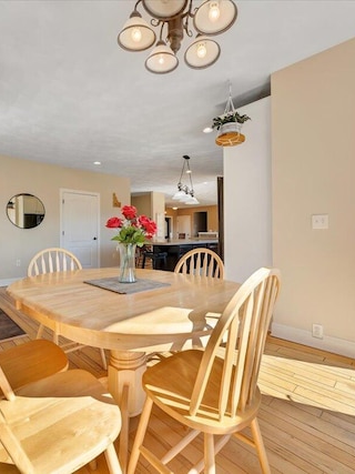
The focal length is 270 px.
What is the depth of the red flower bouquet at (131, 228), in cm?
149.8
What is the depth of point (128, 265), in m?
1.59
